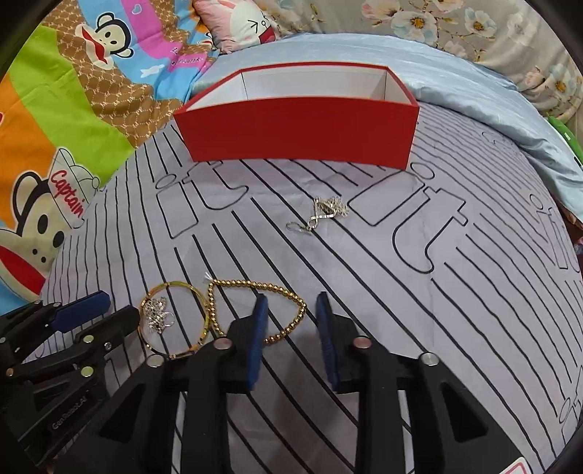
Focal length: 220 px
What is the depth value of the spot at [305, 59]? I need it in meters.
Answer:
Around 0.370 meters.
What is the depth value of the spot at [313, 129]? I need it in meters.
Answer:
Around 0.173 meters.
What is the depth value of the spot at [233, 130]? I need it in meters.
Answer:
Around 0.187 meters.
What is the depth value of the spot at [149, 321]? I need it in meters.
Answer:
Around 0.131 meters.
What is the depth value of the spot at [282, 383]? I need it in meters.
Answer:
Around 0.106 meters.
What is the depth value of the spot at [274, 169]? I need it in meters.
Answer:
Around 0.199 meters.
